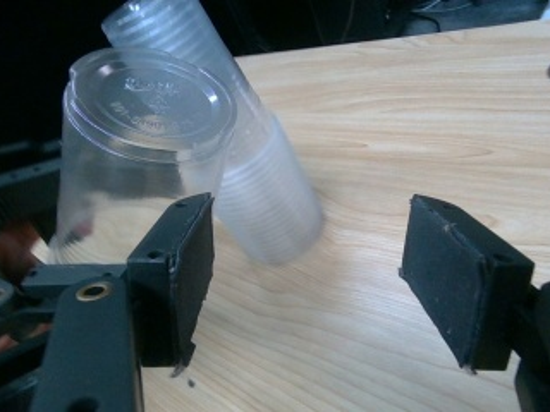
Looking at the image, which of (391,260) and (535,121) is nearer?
(391,260)

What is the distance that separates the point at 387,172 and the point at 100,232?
22.7 cm

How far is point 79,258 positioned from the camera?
140mm

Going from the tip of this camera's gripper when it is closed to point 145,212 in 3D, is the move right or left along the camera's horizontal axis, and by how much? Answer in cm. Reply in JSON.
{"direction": "left", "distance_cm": 5.3}

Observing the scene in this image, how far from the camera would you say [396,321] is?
214 millimetres

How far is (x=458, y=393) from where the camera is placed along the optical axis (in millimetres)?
178

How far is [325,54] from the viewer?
0.49 m

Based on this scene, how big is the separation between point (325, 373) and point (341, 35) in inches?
59.87

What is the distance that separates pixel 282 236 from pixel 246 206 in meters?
0.04

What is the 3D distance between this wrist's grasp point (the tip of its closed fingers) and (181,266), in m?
0.05

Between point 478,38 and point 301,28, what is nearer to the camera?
point 478,38

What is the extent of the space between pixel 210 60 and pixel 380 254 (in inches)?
6.28

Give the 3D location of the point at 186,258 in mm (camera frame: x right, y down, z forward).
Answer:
(-18, 11, 77)

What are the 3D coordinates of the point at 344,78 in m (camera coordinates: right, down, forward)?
(0.080, -0.147, 0.430)

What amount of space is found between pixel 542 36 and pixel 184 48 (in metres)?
0.33

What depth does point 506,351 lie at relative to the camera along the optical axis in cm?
7.5

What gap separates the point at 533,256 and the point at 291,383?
6.07 inches

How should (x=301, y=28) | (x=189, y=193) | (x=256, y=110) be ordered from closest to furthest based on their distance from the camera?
(x=189, y=193), (x=256, y=110), (x=301, y=28)

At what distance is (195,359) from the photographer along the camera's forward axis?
9.86 inches

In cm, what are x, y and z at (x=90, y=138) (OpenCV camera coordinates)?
(-5.5, -2.0, 10.9)

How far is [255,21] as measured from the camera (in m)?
1.54

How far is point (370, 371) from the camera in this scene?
0.661 ft

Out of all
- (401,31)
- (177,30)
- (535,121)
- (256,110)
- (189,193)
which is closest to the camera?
(189,193)

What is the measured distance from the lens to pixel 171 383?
245mm

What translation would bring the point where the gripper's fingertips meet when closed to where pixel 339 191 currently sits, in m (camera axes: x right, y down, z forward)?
(0.045, -0.020, 0.193)

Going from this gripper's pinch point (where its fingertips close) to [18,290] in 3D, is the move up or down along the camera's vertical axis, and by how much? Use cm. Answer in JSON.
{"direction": "down", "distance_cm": 2.0}

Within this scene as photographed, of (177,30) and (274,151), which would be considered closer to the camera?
(177,30)
